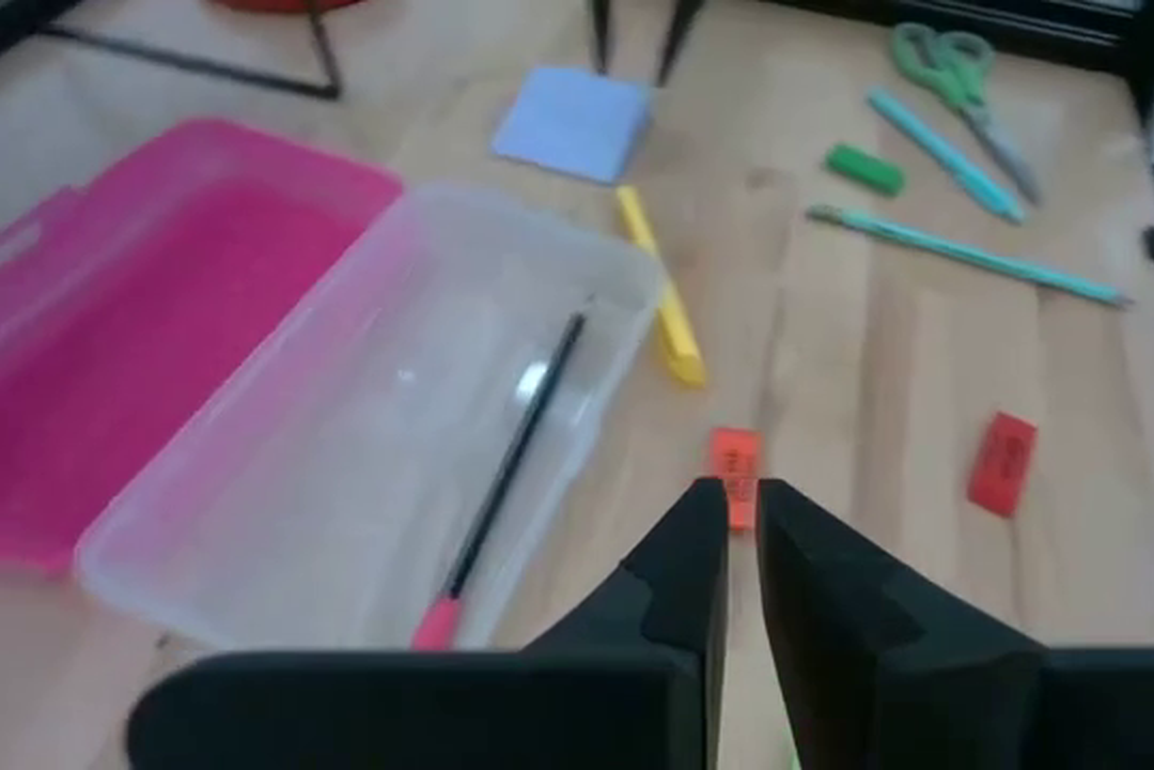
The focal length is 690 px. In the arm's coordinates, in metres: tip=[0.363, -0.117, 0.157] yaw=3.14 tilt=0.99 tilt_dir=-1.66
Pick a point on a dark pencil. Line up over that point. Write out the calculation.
Dark pencil: pixel (434, 632)
Where the gripper would land: (650, 722)
Gap right in the picture: about -0.076 m
Gap up in the picture: about 0.026 m
Picture right, in the arm's axes = (cos(yaw), sin(yaw)) = (cos(3.14), sin(3.14)) = (-1.000, 0.002)
Picture up, in the arm's axes = (-sin(yaw), cos(yaw)) = (-0.002, -1.000)
Move = gap right * picture right + gap up * picture up = -0.076 * (-1.000, 0.002) + 0.026 * (-0.002, -1.000) = (0.076, -0.026) m
New position = tip + move = (0.363, -0.117) + (0.076, -0.026) = (0.439, -0.143) m
Length of the move = sqrt(0.076^2 + (-0.026)^2) = 0.080 m
Lined up before the move (within 0.02 m)? 0.080 >= 0.02, so no
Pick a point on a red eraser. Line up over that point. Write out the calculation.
Red eraser: pixel (1009, 439)
Where the gripper would land: (650, 722)
Gap right in the picture: about 0.158 m
Gap up in the picture: about 0.119 m
Picture right, in the arm's axes = (cos(yaw), sin(yaw)) = (cos(3.14), sin(3.14)) = (-1.000, 0.002)
Picture up, in the arm's axes = (-sin(yaw), cos(yaw)) = (-0.002, -1.000)
Move = gap right * picture right + gap up * picture up = 0.158 * (-1.000, 0.002) + 0.119 * (-0.002, -1.000) = (-0.158, -0.119) m
New position = tip + move = (0.363, -0.117) + (-0.158, -0.119) = (0.205, -0.236) m
Length of the move = sqrt((-0.158)^2 + (-0.119)^2) = 0.198 m
Lined up before the move (within 0.02 m)? 0.198 >= 0.02, so no
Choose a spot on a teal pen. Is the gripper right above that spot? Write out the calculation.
Teal pen: pixel (981, 189)
Where the gripper would land: (650, 722)
Gap right in the picture: about 0.193 m
Gap up in the picture: about 0.299 m
Picture right, in the arm's axes = (cos(yaw), sin(yaw)) = (cos(3.14), sin(3.14)) = (-1.000, 0.002)
Picture up, in the arm's axes = (-sin(yaw), cos(yaw)) = (-0.002, -1.000)
Move = gap right * picture right + gap up * picture up = 0.193 * (-1.000, 0.002) + 0.299 * (-0.002, -1.000) = (-0.194, -0.299) m
New position = tip + move = (0.363, -0.117) + (-0.194, -0.299) = (0.169, -0.416) m
Length of the move = sqrt((-0.194)^2 + (-0.299)^2) = 0.356 m
Lined up (within 0.02 m)? 0.356 >= 0.02, so no
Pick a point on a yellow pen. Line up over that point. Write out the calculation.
Yellow pen: pixel (682, 356)
Where the gripper would land: (650, 722)
Gap right in the picture: about 0.009 m
Gap up in the picture: about 0.151 m
Picture right, in the arm's axes = (cos(yaw), sin(yaw)) = (cos(3.14), sin(3.14)) = (-1.000, 0.002)
Picture up, in the arm's axes = (-sin(yaw), cos(yaw)) = (-0.002, -1.000)
Move = gap right * picture right + gap up * picture up = 0.009 * (-1.000, 0.002) + 0.151 * (-0.002, -1.000) = (-0.009, -0.151) m
New position = tip + move = (0.363, -0.117) + (-0.009, -0.151) = (0.354, -0.268) m
Length of the move = sqrt((-0.009)^2 + (-0.151)^2) = 0.151 m
Lined up before the move (within 0.02 m)? 0.151 >= 0.02, so no
